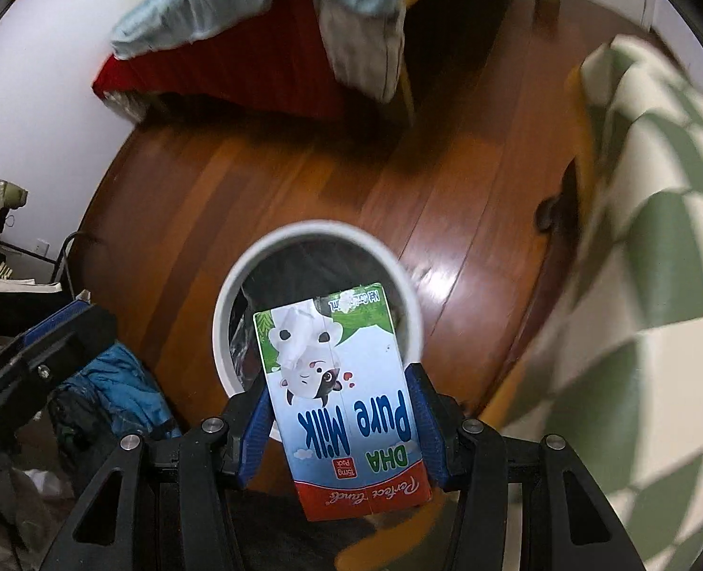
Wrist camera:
### Who's closer to the camera, the milk carton or the surface at (538, 205)? Format: JSON
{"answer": "milk carton"}

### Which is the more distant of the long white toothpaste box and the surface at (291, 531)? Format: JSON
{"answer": null}

